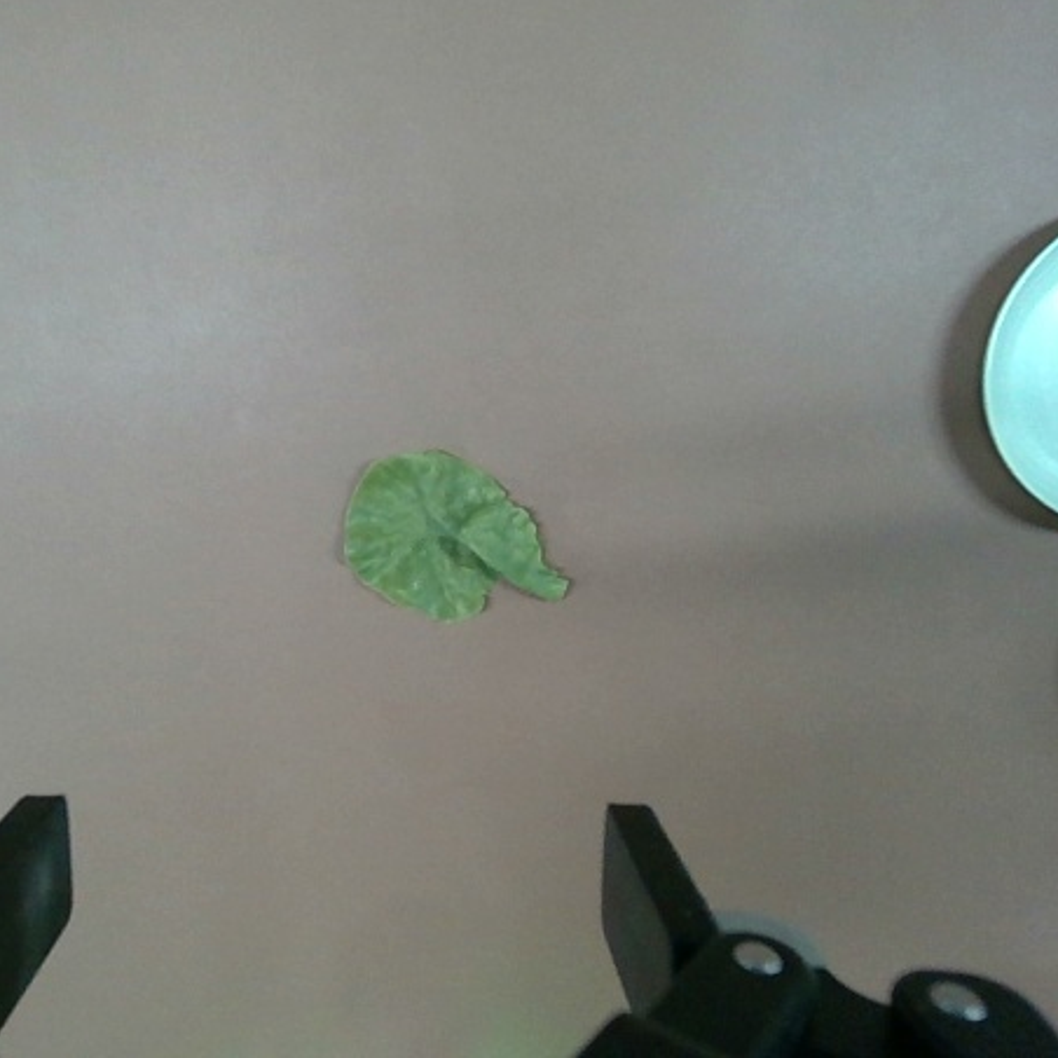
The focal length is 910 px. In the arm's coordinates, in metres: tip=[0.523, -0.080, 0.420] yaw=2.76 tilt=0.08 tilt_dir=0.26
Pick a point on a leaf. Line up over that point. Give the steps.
Leaf: pixel (438, 530)
Where the gripper would land: (419, 516)
Gap right in the picture ≈ 0.012 m
Gap up in the picture ≈ -0.008 m
Picture right, in the arm's axes = (cos(yaw), sin(yaw)) = (cos(2.76), sin(2.76)) = (-0.928, 0.372)
Picture up, in the arm's axes = (-sin(yaw), cos(yaw)) = (-0.372, -0.928)
Move = gap right × picture right + gap up × picture up = 0.012 × (-0.928, 0.372) + (-0.008) × (-0.372, -0.928) = (-0.008, 0.012) m
Goal = tip + move = (0.523, -0.080) + (-0.008, 0.012) = (0.515, -0.068) m
Length of the move = √((-0.008)² + 0.012²) = 0.014 m
Lined up before the move (within 0.02 m)? 0.014 < 0.02, so yes
